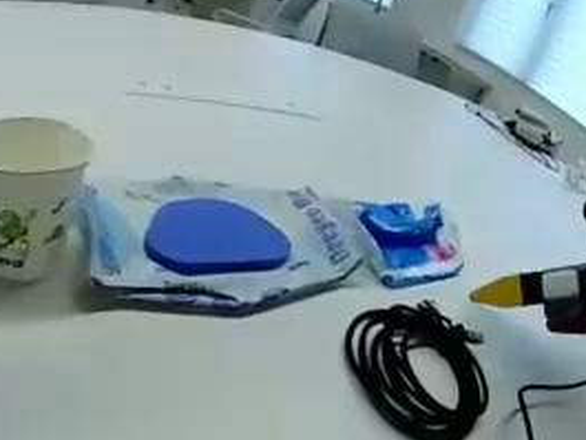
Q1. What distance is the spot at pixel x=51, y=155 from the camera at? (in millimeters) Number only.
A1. 234

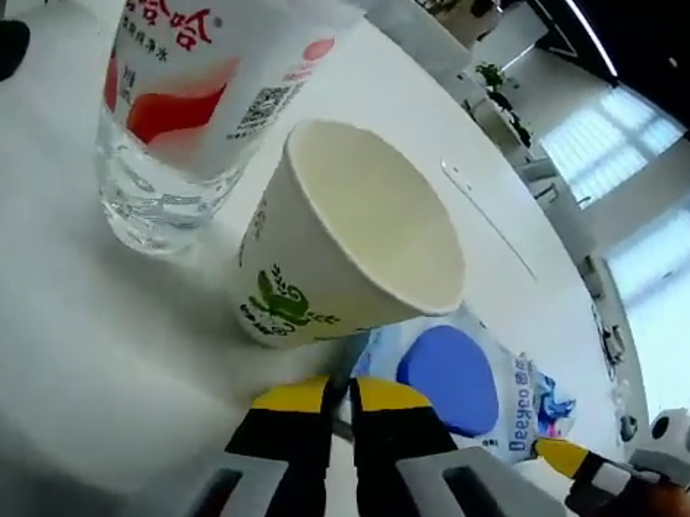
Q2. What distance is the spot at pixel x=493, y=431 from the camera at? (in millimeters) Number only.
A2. 189

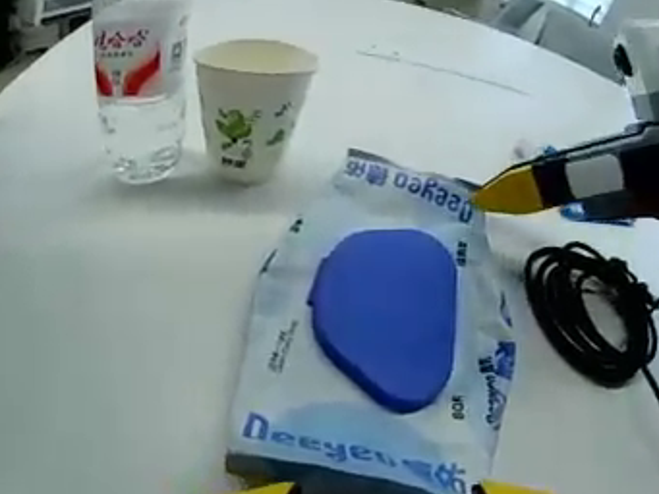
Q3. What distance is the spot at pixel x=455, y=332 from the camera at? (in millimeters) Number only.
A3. 191

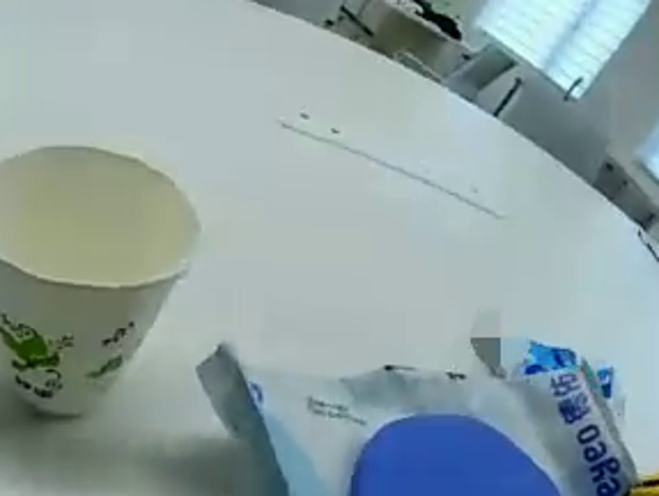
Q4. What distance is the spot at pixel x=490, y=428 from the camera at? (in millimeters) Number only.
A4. 197

